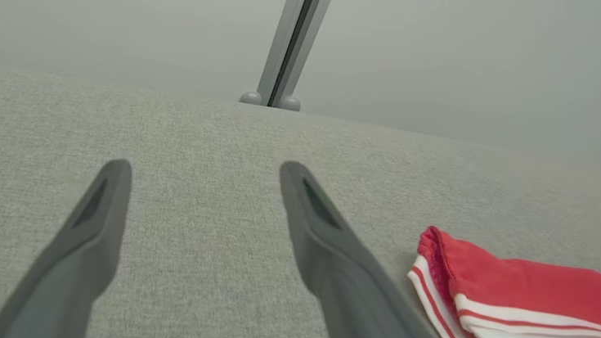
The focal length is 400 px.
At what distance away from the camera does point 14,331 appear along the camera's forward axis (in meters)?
0.054

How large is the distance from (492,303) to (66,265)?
244mm

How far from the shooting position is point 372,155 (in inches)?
14.86

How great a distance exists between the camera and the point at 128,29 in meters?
0.581

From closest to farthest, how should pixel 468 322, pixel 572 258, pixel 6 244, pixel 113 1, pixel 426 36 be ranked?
1. pixel 6 244
2. pixel 468 322
3. pixel 572 258
4. pixel 113 1
5. pixel 426 36

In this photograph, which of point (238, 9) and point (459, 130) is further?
point (459, 130)

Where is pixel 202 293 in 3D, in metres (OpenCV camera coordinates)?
(-0.049, 0.063, 0.201)

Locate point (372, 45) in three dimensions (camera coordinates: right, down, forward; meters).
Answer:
(0.123, -0.217, 0.727)

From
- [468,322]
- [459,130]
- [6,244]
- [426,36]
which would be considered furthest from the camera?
[459,130]

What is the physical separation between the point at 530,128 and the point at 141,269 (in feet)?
3.098

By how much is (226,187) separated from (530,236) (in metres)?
0.243

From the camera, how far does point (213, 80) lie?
2.225 feet

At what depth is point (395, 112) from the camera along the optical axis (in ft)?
2.735

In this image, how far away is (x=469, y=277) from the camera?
249mm

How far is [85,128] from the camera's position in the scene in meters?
0.275

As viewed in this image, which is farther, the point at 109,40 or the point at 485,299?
the point at 109,40

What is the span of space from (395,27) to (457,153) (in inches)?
13.92

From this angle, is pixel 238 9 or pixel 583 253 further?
pixel 238 9

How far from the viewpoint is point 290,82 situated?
73.4 centimetres

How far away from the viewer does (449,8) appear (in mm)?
719

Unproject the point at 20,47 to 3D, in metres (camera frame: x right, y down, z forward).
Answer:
(-0.436, -0.191, 0.546)

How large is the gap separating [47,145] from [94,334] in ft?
0.476
